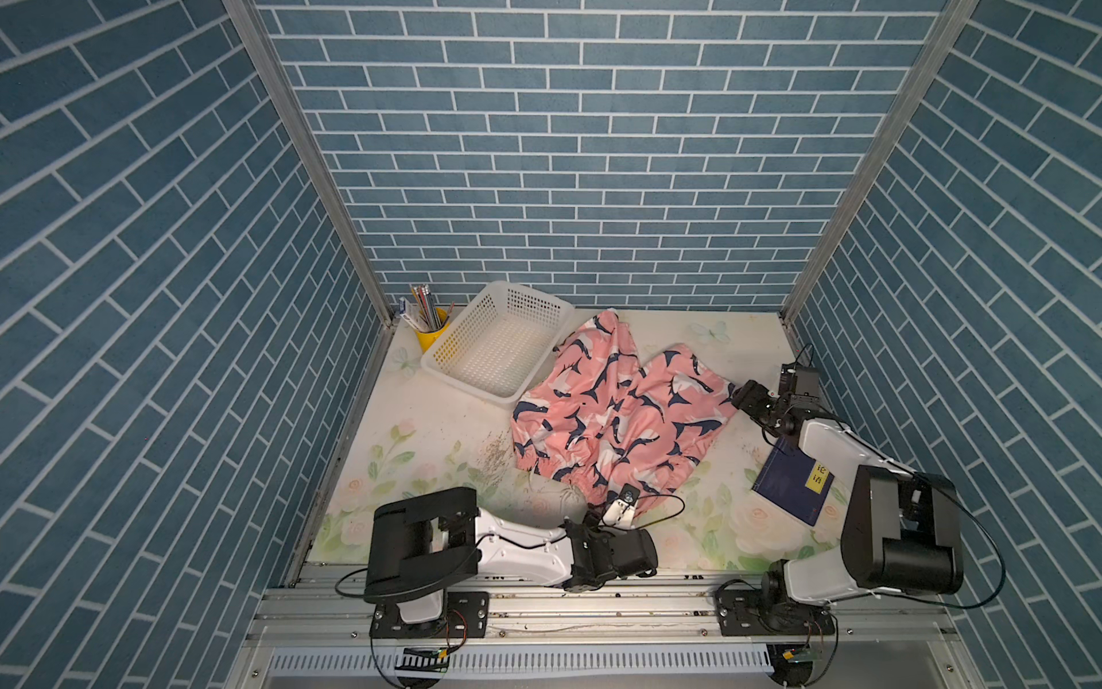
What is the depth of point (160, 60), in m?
0.567
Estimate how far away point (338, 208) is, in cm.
97.6
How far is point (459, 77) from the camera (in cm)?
79.7
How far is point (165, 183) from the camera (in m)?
0.581
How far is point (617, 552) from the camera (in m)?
0.620
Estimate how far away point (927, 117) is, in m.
0.796
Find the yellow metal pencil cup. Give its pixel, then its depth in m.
(425, 339), 1.064 m
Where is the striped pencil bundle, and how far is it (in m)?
(432, 318), 1.069 m
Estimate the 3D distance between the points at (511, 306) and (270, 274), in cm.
56.0
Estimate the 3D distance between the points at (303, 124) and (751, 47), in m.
0.868
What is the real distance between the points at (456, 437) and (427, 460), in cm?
7.7
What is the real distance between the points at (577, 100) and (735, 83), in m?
0.303
